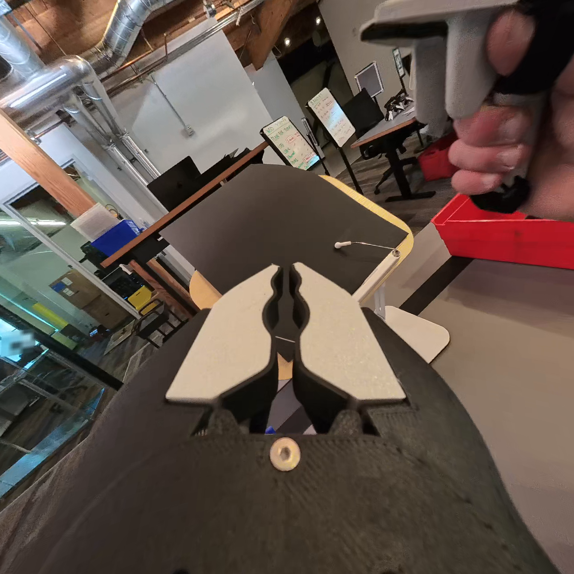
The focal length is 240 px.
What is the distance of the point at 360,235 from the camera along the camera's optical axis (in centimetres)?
40.3

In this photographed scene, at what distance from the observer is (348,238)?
1.322 ft

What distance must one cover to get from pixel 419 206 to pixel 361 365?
2.64m

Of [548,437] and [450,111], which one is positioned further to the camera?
[548,437]

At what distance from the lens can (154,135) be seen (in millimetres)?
3671

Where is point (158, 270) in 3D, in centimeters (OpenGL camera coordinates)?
(-125.9, 16.0, -236.7)

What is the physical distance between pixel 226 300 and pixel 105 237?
1.54 m

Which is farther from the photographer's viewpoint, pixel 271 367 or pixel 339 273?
pixel 339 273

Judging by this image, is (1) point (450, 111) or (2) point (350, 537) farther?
(1) point (450, 111)

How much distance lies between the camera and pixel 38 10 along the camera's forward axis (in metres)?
2.47

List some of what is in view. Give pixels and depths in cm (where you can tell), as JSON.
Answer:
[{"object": "red plastic bin", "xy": [503, 239], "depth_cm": 41.9}, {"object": "thin grey wire", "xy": [372, 245]}, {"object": "slim white post", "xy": [377, 279], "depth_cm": 35.1}, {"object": "flat black mat", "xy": [264, 217], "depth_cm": 45.0}]

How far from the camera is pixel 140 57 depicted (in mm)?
2874

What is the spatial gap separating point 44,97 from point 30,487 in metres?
3.68

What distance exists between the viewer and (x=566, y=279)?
14.75 inches

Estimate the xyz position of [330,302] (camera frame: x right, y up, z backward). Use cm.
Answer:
(1.8, -0.6, -9.7)

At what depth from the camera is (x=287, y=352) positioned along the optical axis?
335 mm

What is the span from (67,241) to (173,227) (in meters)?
4.13

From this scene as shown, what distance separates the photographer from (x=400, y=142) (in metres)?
2.33
